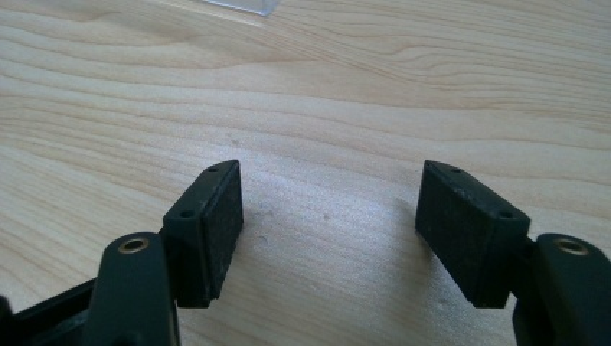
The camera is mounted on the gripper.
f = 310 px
The picture puts the spot at [335, 296] at a depth of ninety-eight millimetres.
The spot at [267, 284] lies at roughly one hundred millimetres from the camera.
The spot at [247, 144] lies at roughly one hundred twenty-five millimetres from the camera.
The range from the camera to the spot at [19, 61] is one hundred forty-eight millimetres.
Of the spot at [149, 88] and the spot at [172, 237], the one sitting further away is the spot at [149, 88].
Seen from the camera, the spot at [294, 88] lies at a depth of one hundred forty millimetres.
